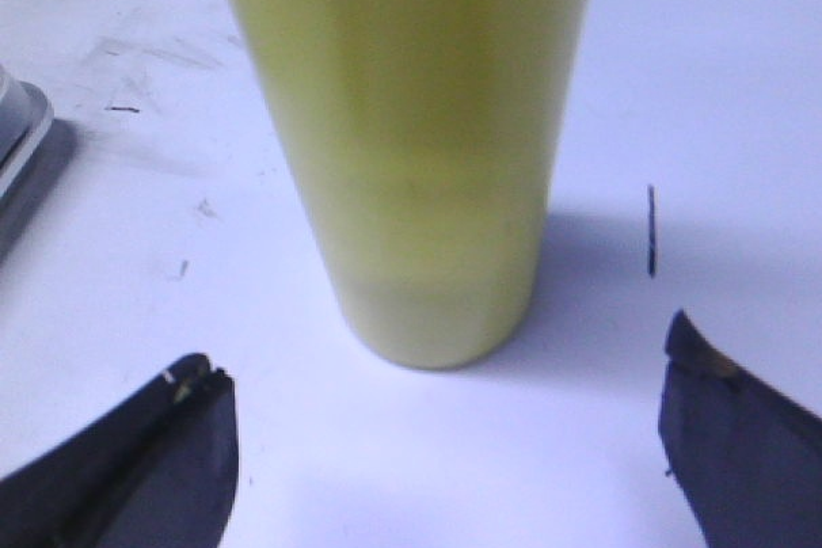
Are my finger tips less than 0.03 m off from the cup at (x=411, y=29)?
No.
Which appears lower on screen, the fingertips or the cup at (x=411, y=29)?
The fingertips.
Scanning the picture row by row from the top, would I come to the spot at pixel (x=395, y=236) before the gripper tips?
Yes.
